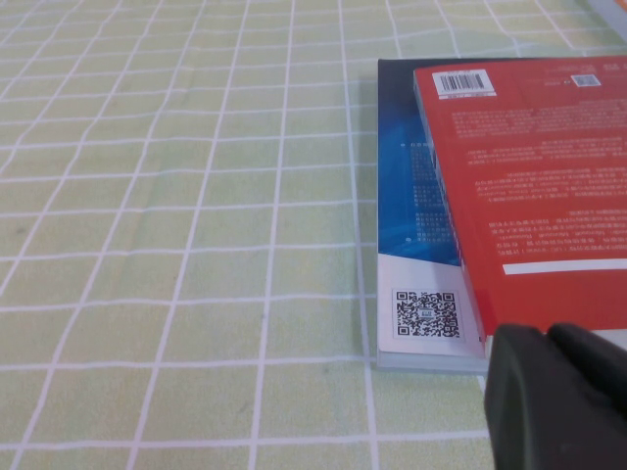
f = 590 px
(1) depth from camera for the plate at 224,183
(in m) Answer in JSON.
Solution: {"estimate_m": null}
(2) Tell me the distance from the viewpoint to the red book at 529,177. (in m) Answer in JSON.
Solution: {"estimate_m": 0.314}
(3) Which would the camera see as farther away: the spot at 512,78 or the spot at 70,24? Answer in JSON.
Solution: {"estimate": "spot at 70,24"}
